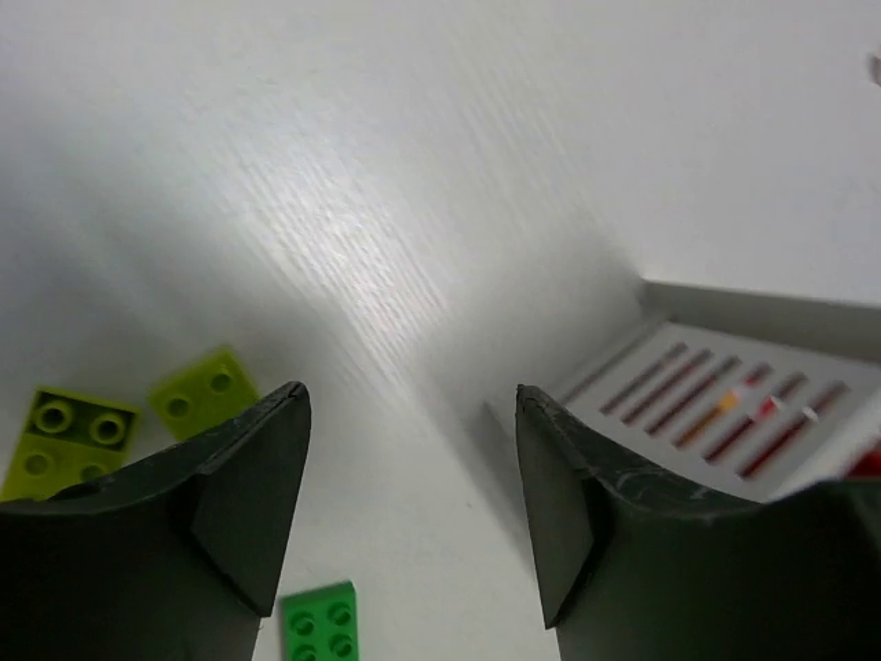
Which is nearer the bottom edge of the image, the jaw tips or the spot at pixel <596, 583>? The spot at pixel <596, 583> is nearer the bottom of the image than the jaw tips.
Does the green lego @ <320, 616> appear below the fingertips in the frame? Yes.
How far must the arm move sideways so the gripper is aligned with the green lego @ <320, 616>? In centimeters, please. Relative to the jaws, the side-to-side position of the green lego @ <320, 616> is 4.2 centimetres left.
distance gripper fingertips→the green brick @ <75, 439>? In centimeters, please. The green brick @ <75, 439> sits 11.7 centimetres from the gripper's fingertips.
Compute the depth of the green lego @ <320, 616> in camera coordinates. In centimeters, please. The estimated depth of the green lego @ <320, 616> from the camera is 23.3 centimetres.
